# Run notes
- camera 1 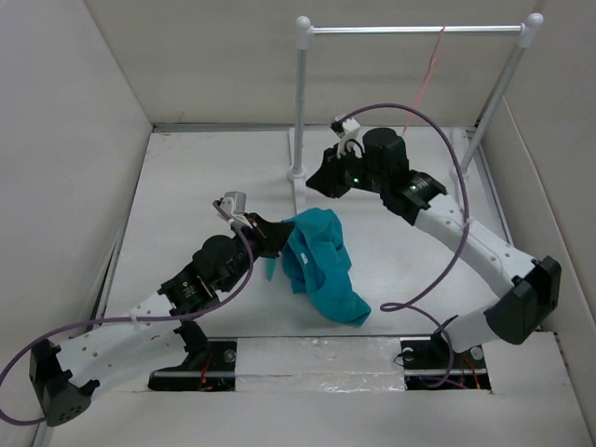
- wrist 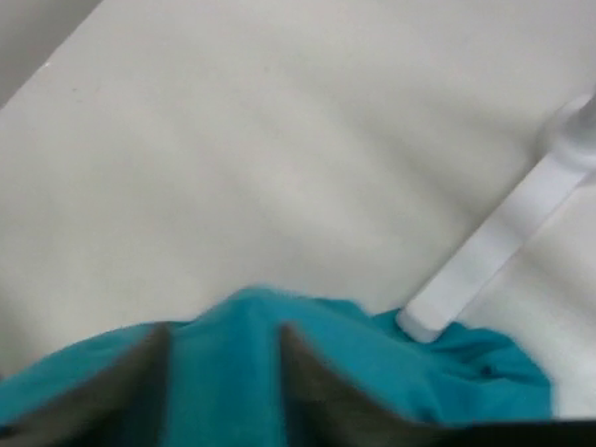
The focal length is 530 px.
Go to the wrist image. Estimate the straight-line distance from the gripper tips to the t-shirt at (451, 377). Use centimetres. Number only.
24.2

